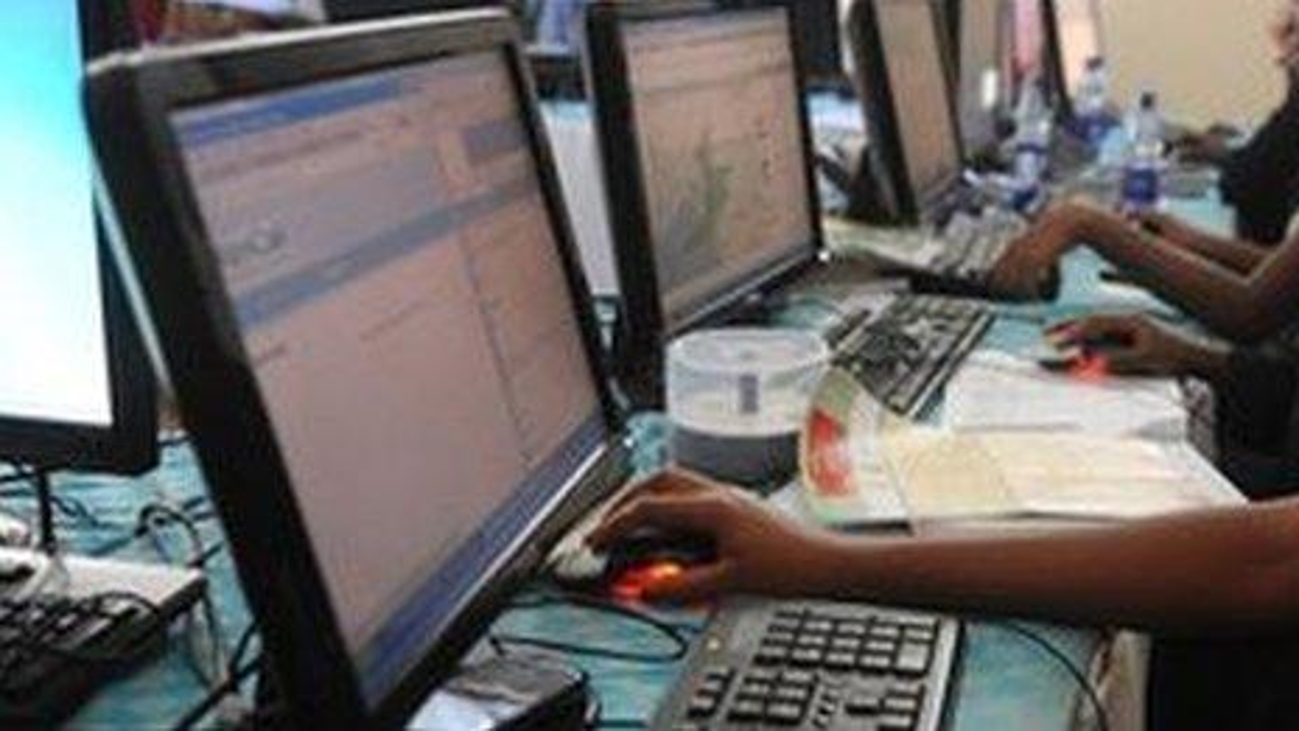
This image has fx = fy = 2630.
Tell me which of the computer mouse at x=634, y=561 and the computer keyboard at x=911, y=348 is more distant from the lens.
computer keyboard
Okay, the document on desk at x=986, y=471 versus the computer monitor at x=365, y=331: which one's closer to the camera?
computer monitor
